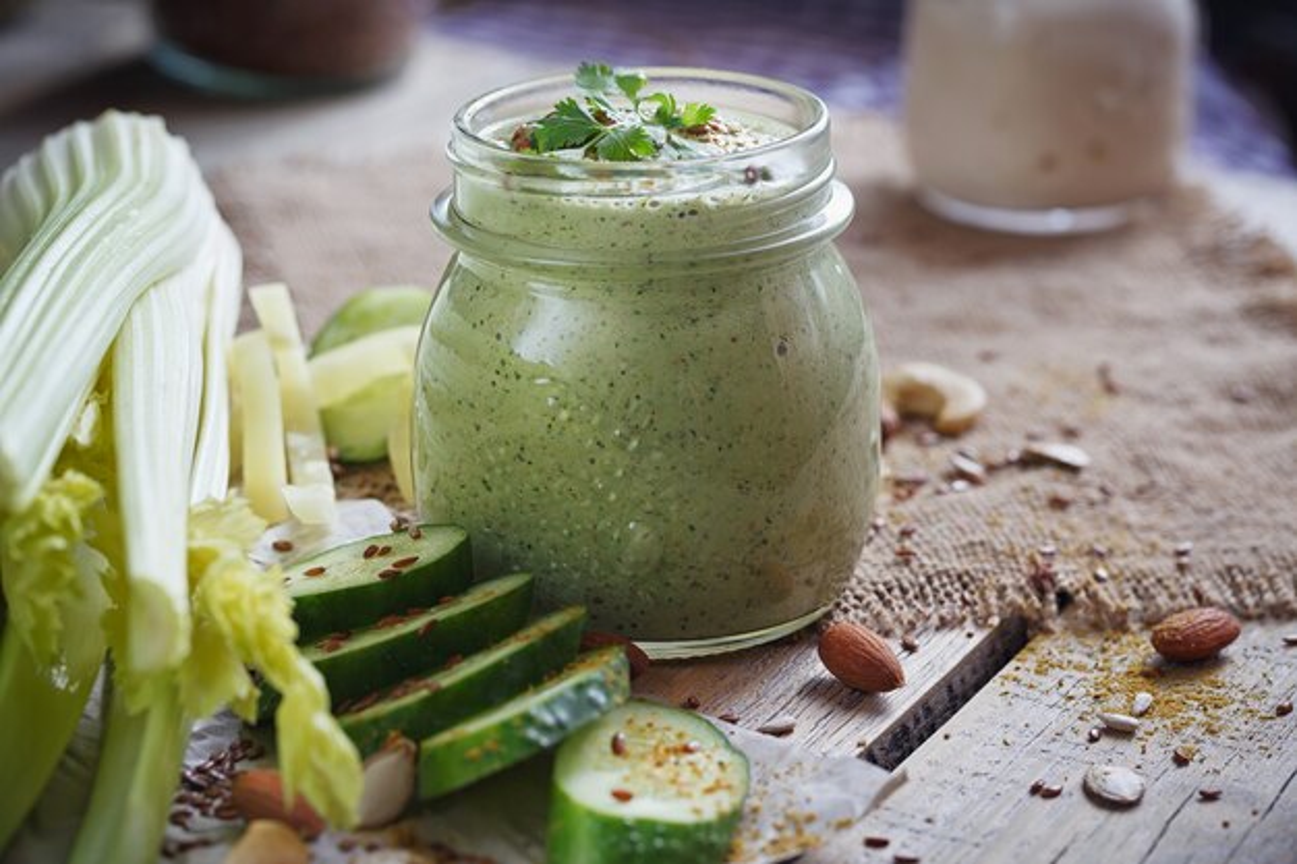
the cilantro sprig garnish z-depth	578 millimetres.
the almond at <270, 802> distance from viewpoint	527 millimetres.
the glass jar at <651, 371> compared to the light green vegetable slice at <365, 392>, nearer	The glass jar.
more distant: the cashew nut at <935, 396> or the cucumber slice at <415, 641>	The cashew nut.
